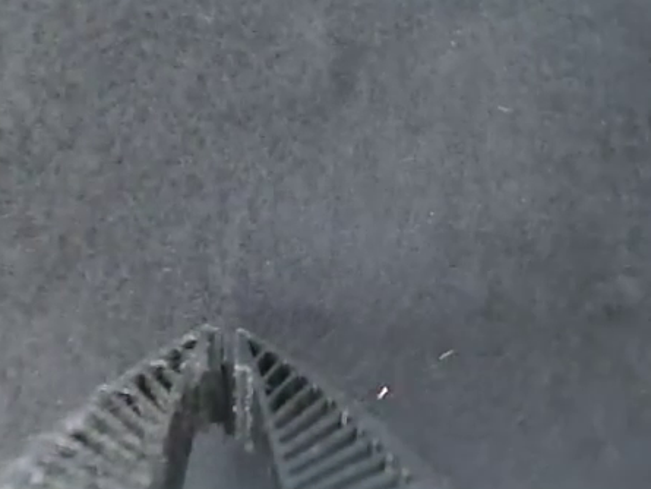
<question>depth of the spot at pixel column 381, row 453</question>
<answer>94 millimetres</answer>
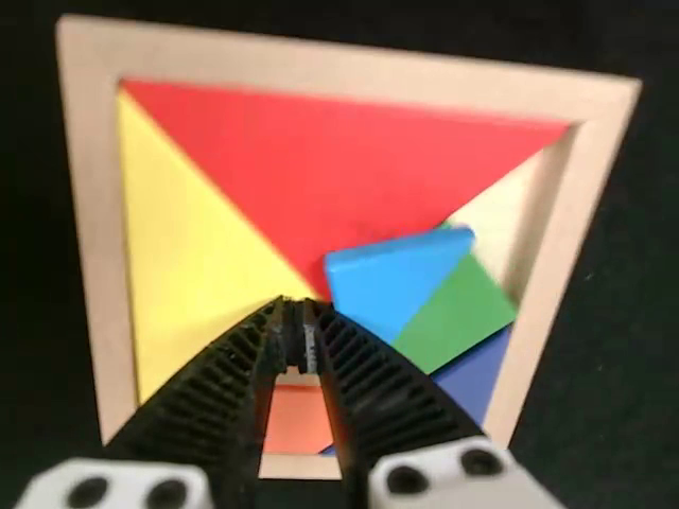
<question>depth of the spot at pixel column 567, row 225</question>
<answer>121 millimetres</answer>
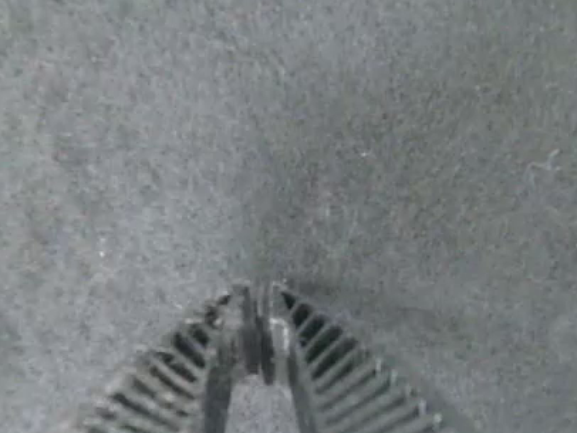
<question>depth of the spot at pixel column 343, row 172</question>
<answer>125 millimetres</answer>
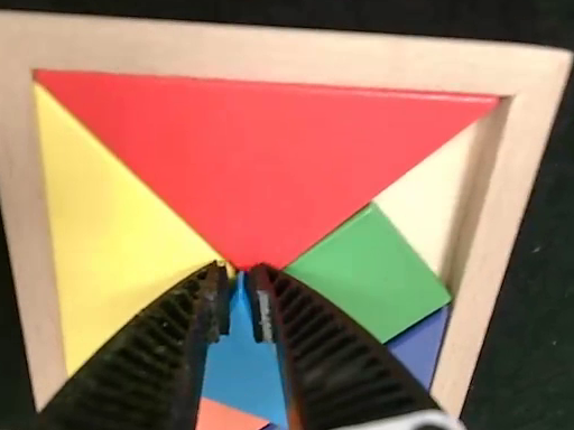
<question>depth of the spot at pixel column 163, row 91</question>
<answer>106 millimetres</answer>
